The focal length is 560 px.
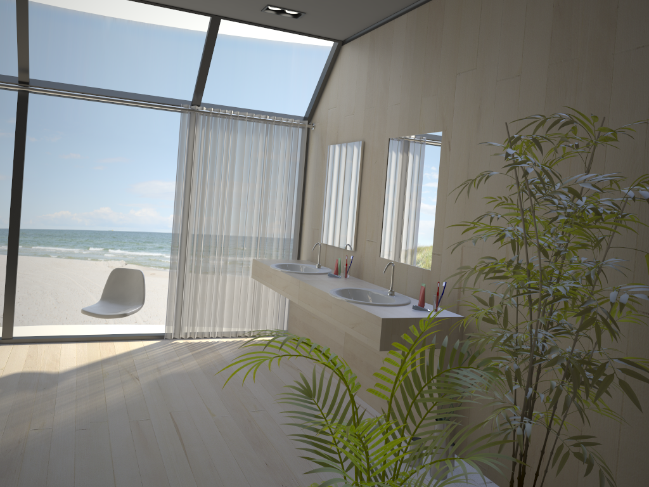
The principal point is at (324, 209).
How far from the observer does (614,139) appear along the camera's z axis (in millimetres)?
1763

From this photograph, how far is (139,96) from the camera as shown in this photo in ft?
16.0

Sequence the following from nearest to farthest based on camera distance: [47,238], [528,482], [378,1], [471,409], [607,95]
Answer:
[607,95] → [528,482] → [471,409] → [378,1] → [47,238]

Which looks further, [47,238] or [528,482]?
[47,238]

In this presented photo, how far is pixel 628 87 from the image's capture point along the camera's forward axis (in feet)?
7.52

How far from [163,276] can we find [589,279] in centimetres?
1422

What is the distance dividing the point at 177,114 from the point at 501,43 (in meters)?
12.9

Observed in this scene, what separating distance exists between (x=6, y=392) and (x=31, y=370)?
1.50ft

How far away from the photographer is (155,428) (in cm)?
318

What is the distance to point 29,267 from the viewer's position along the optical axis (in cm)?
1374

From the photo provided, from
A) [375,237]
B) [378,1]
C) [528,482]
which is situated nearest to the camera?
[528,482]

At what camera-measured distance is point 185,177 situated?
4993 mm

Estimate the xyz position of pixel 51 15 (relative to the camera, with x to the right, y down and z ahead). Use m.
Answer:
(-6.65, -4.73, 13.66)

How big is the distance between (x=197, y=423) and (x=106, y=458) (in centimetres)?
61

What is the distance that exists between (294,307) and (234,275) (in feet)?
2.05

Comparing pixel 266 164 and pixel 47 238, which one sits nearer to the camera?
pixel 266 164

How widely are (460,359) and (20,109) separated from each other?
418 centimetres

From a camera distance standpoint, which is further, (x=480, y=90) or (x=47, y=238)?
(x=47, y=238)

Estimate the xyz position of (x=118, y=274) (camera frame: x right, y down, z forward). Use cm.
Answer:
(-169, 54, 462)

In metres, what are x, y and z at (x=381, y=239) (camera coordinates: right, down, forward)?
(0.42, 0.21, 4.08)

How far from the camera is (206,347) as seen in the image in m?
4.89

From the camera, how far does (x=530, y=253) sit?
2731mm

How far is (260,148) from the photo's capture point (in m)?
5.24
